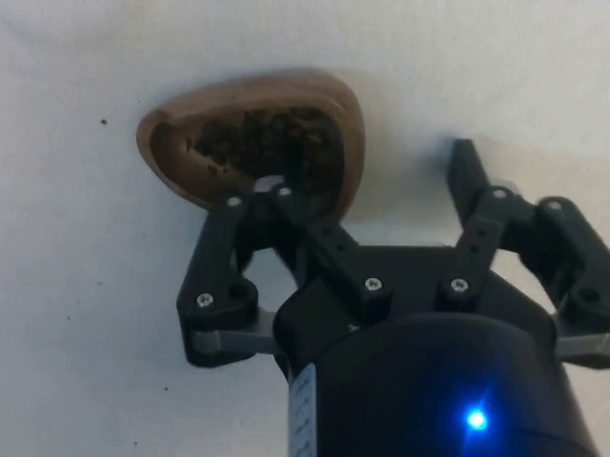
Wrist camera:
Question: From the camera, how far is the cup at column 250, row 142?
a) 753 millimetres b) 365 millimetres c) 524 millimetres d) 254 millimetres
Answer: d)

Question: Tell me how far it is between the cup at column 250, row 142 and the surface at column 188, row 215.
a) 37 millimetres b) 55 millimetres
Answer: b)

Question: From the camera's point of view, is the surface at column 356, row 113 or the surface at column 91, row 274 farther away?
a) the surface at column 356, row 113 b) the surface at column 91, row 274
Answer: b)

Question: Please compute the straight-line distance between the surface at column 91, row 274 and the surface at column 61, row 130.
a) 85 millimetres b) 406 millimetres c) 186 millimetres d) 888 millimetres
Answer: a)

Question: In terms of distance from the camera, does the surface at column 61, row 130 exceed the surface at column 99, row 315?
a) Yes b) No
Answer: b)

